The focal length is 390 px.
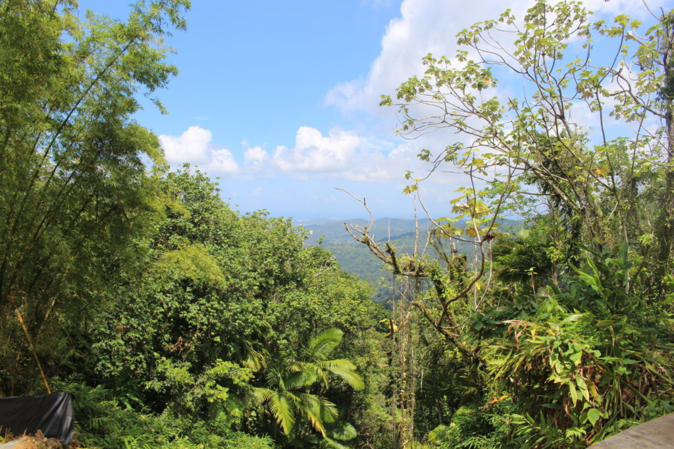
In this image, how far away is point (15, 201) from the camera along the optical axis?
14.2ft

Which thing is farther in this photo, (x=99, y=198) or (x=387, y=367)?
(x=387, y=367)

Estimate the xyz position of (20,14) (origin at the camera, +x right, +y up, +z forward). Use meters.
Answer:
(-3.33, 2.21, 4.07)

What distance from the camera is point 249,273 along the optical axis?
9266mm

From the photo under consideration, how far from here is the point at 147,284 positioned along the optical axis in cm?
725

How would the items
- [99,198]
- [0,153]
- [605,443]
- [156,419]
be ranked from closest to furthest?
[605,443]
[0,153]
[99,198]
[156,419]

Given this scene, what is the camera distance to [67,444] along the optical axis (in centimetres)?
468

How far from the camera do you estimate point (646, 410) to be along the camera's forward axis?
1873 mm

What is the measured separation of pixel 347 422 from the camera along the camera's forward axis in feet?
44.4

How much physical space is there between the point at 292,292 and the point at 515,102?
733 centimetres

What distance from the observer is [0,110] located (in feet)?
13.3

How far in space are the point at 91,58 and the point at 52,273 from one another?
8.94 ft

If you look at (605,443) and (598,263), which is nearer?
(605,443)

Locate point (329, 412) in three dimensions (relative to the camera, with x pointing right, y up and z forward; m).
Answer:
(-0.21, -5.25, 10.80)

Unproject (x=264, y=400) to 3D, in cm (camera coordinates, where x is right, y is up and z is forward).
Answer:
(-185, -446, 984)

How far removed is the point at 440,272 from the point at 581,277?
7.49ft

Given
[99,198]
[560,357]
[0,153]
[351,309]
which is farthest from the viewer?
[351,309]

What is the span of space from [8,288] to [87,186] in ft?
4.92

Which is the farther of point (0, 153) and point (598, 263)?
point (0, 153)

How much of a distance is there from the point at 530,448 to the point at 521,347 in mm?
555

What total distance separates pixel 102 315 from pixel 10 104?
13.1 ft

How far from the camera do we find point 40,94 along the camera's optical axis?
4.28 metres

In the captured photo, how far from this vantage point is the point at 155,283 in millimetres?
7445
